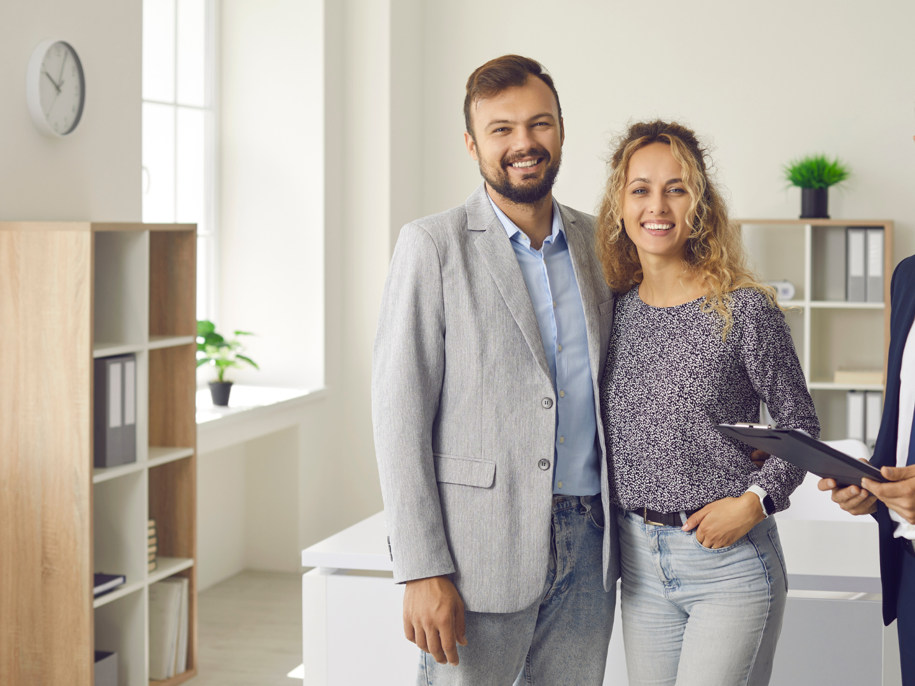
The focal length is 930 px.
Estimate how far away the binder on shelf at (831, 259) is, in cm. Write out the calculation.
Edge pixels: (830, 226), (830, 301)
Physical size ≈ 38.4 cm
Apparent size = 301 - 226 = 75 px
Distance from the camera = focal length × physical size / apparent size = 930 × 38.4 / 75 = 476.2 cm
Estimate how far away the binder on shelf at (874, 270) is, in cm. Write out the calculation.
Edge pixels: (875, 228), (875, 302)
Physical size ≈ 37.3 cm
Apparent size = 302 - 228 = 74 px
Distance from the camera = focal length × physical size / apparent size = 930 × 37.3 / 74 = 468.8 cm
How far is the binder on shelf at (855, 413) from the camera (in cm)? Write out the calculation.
Edge pixels: (855, 390), (855, 439)
Physical size ≈ 24.7 cm
Apparent size = 439 - 390 = 49 px
Distance from the camera = focal length × physical size / apparent size = 930 × 24.7 / 49 = 468.8 cm
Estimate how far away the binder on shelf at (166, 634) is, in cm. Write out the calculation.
Edge pixels: (168, 578), (168, 678)
Physical size ≈ 35.0 cm
Apparent size = 678 - 578 = 100 px
Distance from the camera = focal length × physical size / apparent size = 930 × 35.0 / 100 = 325.5 cm
